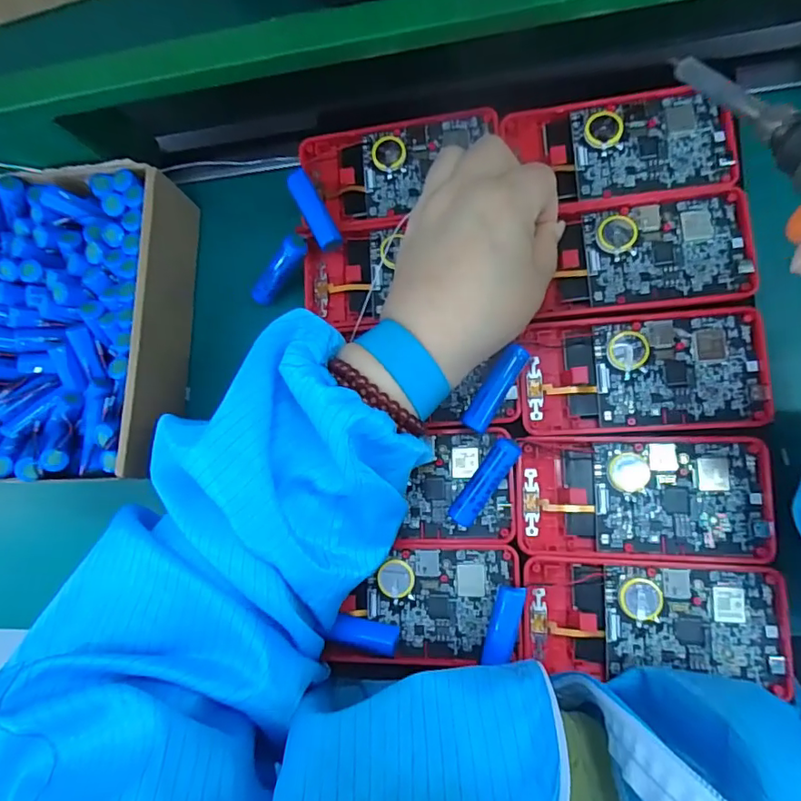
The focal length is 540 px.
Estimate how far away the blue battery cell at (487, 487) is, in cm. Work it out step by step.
Endpoints: (513, 441), (455, 524)
True span ≈ 5.4 cm
Span in pixels = √((513 - 455)² + (524 - 441)²) = 101 px
Distance from the camera = focal length · true span / span in pixels = 540 · 5.4 / 101 = 28.9 cm
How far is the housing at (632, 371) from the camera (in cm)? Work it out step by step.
Endpoints: (521, 380), (769, 368)
True span ≈ 13.3 cm
Span in pixels = √((769 - 521)² + (380 - 368)²) = 248 px
Distance from the camera = focal length · true span / span in pixels = 540 · 13.3 / 248 = 29.0 cm
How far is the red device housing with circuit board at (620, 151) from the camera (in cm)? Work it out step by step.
Endpoints: (506, 142), (733, 118)
True span ≈ 13.0 cm
Span in pixels = √((733 - 506)² + (142 - 118)²) = 228 px
Distance from the camera = focal length · true span / span in pixels = 540 · 13.0 / 228 = 30.8 cm
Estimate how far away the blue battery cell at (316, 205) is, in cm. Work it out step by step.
Endpoints: (292, 171), (333, 248)
True span ≈ 5.2 cm
Span in pixels = √((333 - 292)² + (248 - 171)²) = 87 px
Distance from the camera = focal length · true span / span in pixels = 540 · 5.2 / 87 = 32.3 cm
